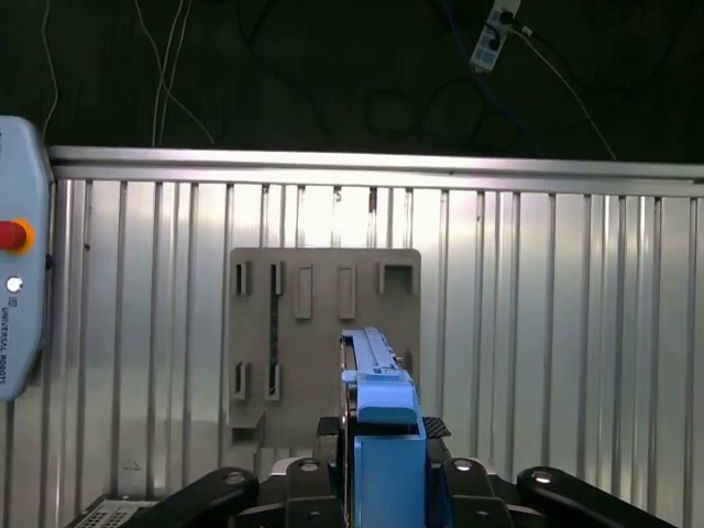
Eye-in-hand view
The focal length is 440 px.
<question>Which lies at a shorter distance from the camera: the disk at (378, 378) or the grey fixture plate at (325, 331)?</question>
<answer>disk</answer>
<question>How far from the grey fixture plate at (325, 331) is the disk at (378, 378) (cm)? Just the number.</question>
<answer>32.9</answer>
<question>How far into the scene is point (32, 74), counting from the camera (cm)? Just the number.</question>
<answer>135.1</answer>
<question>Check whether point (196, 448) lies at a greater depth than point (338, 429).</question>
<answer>yes</answer>
